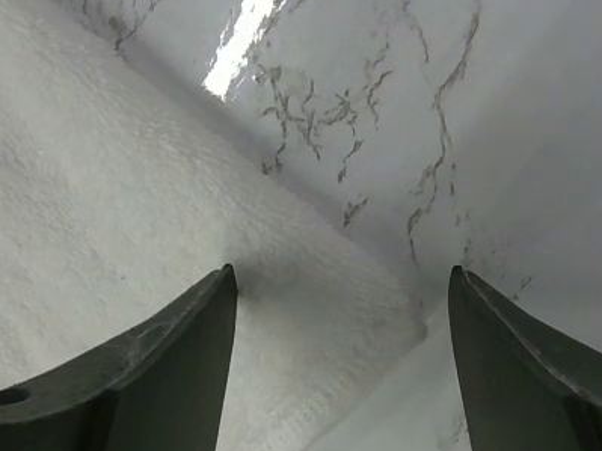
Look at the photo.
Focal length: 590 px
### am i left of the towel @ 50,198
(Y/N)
N

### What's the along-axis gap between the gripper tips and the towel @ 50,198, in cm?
3.5 cm ahead.

